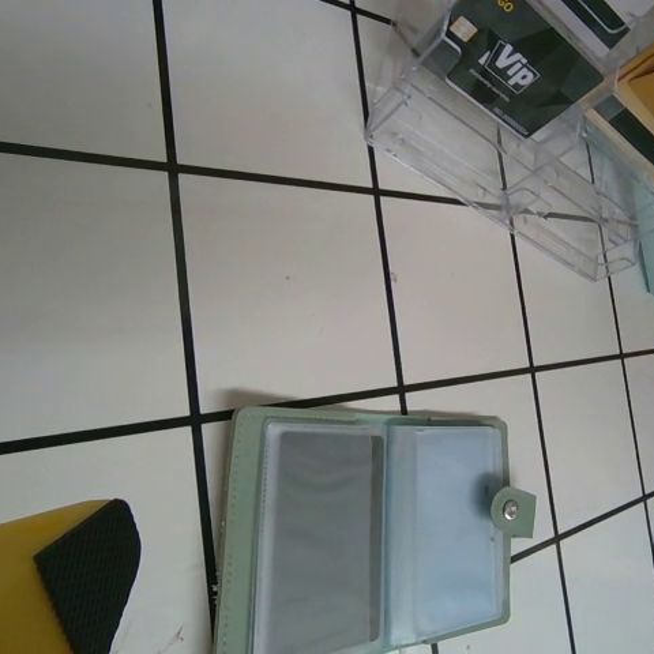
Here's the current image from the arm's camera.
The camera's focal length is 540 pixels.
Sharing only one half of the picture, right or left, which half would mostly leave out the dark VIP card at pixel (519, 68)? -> left
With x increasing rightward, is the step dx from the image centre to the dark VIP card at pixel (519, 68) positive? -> yes
